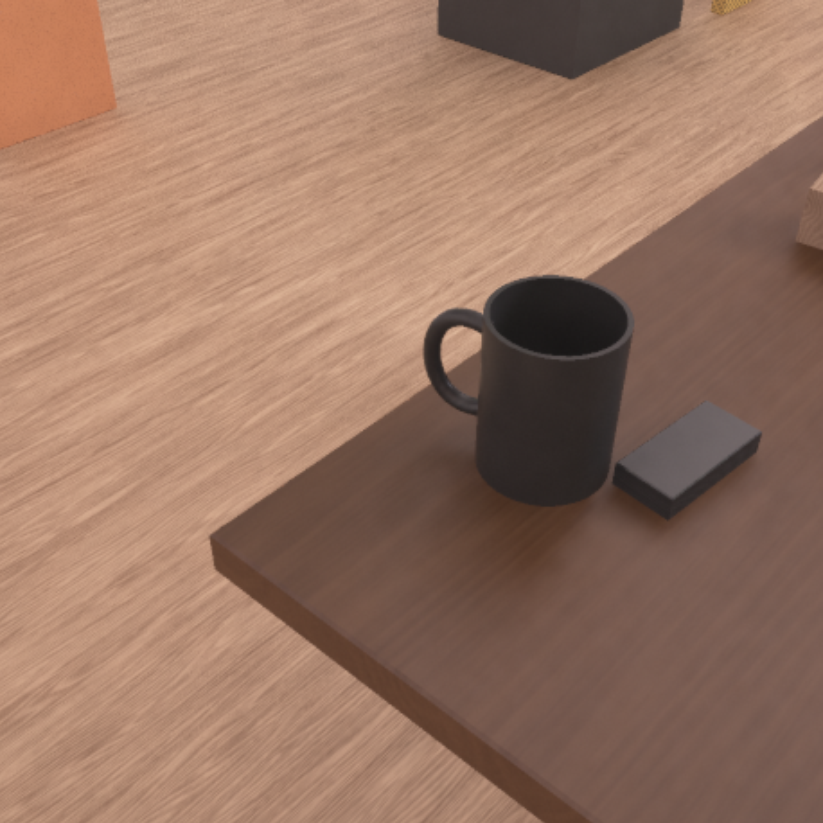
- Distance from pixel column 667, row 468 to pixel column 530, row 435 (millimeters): 84
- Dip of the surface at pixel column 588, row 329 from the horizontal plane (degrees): 90
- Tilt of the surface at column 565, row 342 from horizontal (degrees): 90
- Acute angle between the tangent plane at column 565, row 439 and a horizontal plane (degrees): 90
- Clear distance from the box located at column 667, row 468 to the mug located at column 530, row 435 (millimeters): 4
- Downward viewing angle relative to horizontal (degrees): 39
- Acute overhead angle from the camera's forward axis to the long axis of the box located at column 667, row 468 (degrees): 48
